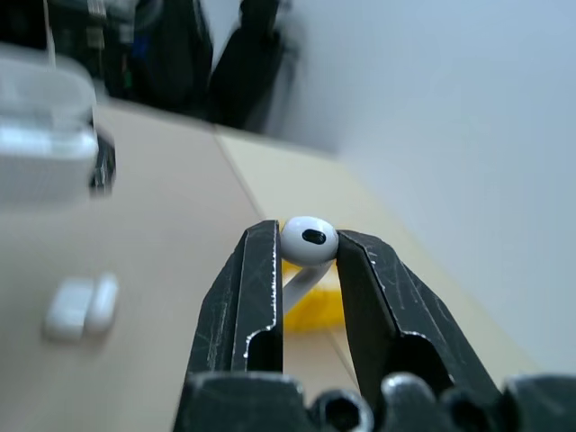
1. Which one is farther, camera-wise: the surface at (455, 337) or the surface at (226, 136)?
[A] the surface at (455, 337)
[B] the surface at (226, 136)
B
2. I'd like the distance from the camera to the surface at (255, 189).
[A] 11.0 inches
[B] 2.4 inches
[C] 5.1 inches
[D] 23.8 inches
D
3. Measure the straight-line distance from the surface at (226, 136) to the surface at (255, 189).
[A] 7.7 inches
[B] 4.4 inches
A
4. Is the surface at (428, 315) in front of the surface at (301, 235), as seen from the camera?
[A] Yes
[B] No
A
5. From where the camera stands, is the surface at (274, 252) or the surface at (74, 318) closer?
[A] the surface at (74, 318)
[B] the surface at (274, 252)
B
